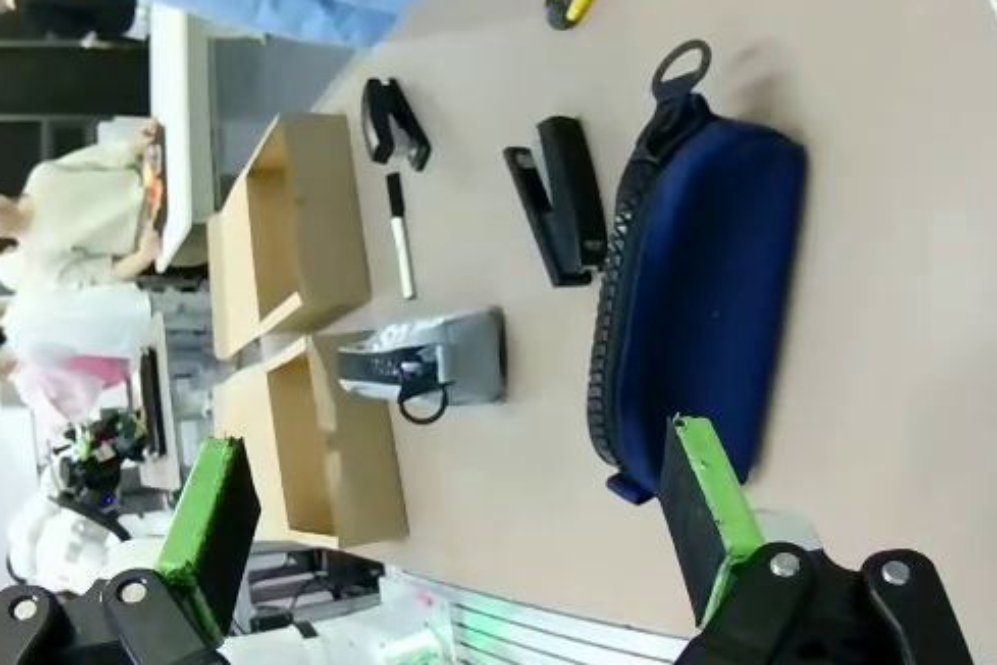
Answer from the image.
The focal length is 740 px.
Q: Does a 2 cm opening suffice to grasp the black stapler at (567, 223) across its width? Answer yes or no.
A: no
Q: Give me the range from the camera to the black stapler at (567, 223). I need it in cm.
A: roughly 50.7 cm
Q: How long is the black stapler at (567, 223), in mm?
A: roughly 114 mm
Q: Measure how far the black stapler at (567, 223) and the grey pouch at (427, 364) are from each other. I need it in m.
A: roughly 0.167 m
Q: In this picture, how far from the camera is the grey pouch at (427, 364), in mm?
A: roughly 589 mm
